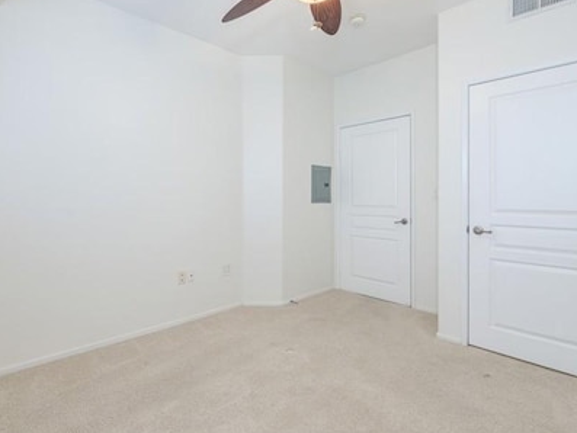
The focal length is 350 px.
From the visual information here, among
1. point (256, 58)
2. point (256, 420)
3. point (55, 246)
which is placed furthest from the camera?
point (256, 58)

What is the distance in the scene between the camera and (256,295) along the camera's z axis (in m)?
3.66

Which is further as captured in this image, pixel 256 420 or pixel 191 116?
pixel 191 116

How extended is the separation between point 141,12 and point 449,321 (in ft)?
11.5

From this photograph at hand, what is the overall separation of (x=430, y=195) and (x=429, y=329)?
131 cm

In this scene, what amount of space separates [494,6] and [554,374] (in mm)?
2550

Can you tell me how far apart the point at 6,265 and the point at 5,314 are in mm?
318

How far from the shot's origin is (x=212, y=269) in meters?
3.36

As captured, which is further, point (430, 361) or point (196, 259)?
point (196, 259)

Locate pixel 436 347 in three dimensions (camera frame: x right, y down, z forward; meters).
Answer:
(1.09, 0.98, 2.82)

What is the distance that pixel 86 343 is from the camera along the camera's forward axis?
2474 millimetres

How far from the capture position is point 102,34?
2.46 meters

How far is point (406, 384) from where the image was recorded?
2.25 metres

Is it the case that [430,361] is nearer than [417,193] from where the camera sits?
Yes

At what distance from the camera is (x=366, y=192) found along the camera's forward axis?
4155 mm

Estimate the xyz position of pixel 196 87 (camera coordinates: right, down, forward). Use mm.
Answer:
(-878, -1215, 3141)

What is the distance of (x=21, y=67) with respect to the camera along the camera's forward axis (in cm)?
207

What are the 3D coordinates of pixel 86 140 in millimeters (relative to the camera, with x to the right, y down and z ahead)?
(-1510, -569, 2409)

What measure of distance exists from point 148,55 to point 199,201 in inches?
52.4

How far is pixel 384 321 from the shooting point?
11.0 ft

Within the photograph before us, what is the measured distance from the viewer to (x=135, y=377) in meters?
2.16

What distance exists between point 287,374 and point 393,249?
2137mm

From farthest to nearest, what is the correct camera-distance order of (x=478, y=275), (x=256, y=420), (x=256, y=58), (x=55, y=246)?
(x=256, y=58) > (x=478, y=275) > (x=55, y=246) > (x=256, y=420)
